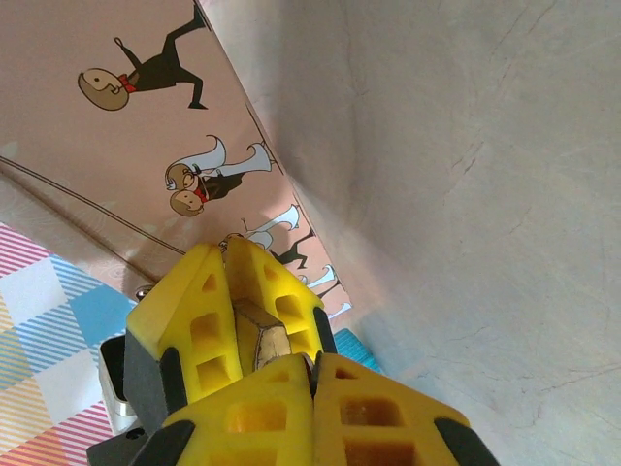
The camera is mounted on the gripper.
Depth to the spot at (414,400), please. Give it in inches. 2.7
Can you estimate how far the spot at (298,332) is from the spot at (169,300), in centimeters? 4.5
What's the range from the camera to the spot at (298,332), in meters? 0.134
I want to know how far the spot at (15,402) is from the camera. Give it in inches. 23.5
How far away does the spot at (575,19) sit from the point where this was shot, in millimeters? 89
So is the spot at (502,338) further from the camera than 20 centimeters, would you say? No.
